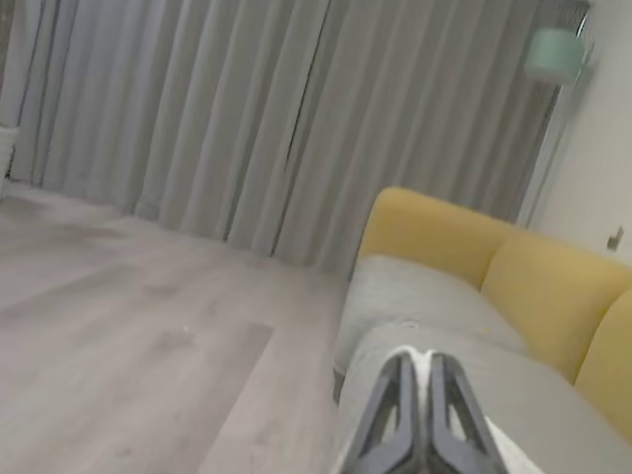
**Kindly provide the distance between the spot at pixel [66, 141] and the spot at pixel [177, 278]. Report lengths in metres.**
That's roughly 1.623 m.

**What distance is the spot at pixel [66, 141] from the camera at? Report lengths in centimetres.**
369.8 cm.

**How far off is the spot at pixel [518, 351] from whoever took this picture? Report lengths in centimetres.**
About 150.6 cm from the camera.

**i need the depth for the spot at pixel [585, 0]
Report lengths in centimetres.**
About 335.5 cm from the camera.

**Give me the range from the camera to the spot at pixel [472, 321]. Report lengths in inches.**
66.5 in, roughly.

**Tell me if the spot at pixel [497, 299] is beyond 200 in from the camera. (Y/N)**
N

